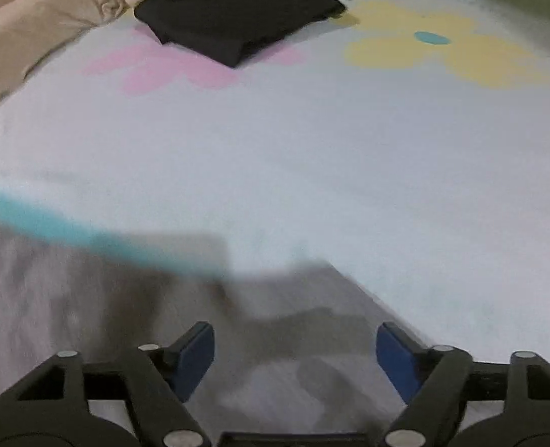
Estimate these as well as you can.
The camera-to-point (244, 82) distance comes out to 38.7 centimeters.
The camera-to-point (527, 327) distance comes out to 20.2 centimeters.
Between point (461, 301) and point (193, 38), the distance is 42.5 centimeters.
